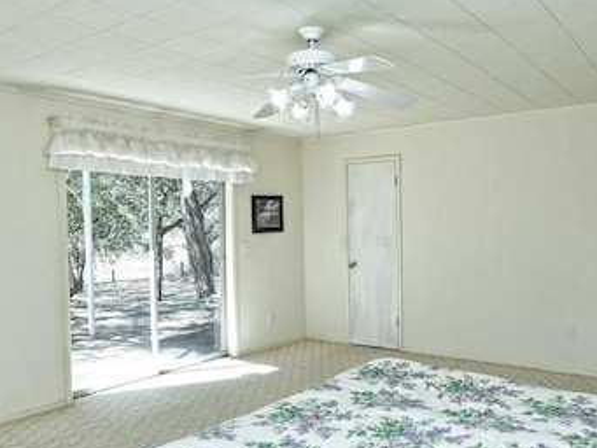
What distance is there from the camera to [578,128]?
462 centimetres

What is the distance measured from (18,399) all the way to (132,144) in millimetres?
2104

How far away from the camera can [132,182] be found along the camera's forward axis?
4916 millimetres

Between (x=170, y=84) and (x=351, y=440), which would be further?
(x=170, y=84)

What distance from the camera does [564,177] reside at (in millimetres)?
4703

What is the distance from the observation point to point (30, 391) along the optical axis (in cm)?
408

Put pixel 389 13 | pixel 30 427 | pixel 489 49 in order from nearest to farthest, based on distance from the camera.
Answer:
pixel 389 13 < pixel 489 49 < pixel 30 427

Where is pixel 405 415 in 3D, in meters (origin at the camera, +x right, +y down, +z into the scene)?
(0.43, 0.77, 2.18)

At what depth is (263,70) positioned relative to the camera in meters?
3.49

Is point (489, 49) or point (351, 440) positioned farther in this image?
point (489, 49)

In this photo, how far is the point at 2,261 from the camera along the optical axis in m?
3.96

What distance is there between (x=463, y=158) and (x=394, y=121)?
2.44ft

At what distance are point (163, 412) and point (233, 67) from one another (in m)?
2.50

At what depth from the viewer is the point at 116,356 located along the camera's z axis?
490cm

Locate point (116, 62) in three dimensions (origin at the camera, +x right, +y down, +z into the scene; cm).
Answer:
(-108, -96, 335)

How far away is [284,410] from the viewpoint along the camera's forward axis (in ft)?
7.66

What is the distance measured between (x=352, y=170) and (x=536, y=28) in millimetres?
3338

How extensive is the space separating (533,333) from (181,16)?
4022 mm

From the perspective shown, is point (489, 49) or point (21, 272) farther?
point (21, 272)

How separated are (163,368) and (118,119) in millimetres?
2286

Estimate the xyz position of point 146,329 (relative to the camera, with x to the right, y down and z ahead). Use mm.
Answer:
(-1390, 975, 5098)

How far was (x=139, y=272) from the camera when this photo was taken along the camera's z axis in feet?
16.4

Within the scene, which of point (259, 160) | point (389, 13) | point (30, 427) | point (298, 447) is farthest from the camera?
point (259, 160)
